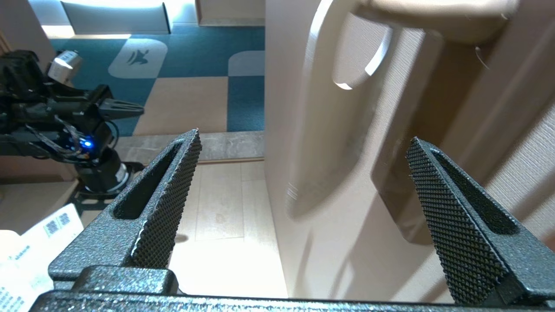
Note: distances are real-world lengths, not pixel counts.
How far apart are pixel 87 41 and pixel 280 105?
101.14 inches

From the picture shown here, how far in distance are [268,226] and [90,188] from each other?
724 millimetres

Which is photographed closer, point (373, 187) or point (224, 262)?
point (373, 187)

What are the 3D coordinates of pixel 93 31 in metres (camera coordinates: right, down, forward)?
(-1.674, -1.124, 2.523)

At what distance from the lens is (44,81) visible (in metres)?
0.473

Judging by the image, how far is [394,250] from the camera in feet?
0.812

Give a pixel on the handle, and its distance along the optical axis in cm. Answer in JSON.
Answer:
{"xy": [434, 17], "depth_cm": 11.3}

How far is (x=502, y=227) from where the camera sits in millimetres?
80

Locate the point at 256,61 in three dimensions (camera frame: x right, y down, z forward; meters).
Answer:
(-0.185, -0.770, 2.288)

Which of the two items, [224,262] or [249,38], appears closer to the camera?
[224,262]

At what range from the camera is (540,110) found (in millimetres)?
122

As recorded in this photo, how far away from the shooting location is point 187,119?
169.3 cm

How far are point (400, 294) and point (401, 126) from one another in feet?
0.488

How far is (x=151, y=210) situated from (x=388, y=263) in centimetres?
24.2

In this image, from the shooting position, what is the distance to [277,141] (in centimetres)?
89.3

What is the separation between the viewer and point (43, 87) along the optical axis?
481mm

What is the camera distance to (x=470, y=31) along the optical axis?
0.120m
